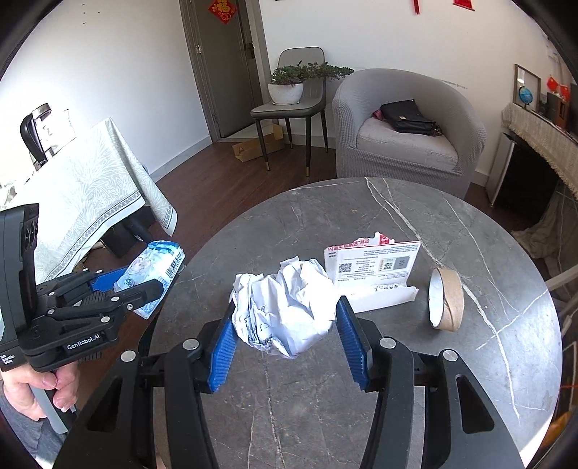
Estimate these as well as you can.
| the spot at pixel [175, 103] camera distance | 158.1 cm |
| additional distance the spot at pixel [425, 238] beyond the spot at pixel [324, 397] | 9.2 cm |
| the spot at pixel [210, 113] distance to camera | 193.8 cm |
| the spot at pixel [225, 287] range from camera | 21.7 cm |
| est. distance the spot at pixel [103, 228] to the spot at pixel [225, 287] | 54.0 cm |
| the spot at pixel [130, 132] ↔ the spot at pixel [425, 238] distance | 207.4 cm |
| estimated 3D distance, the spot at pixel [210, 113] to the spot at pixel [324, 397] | 247.9 cm |
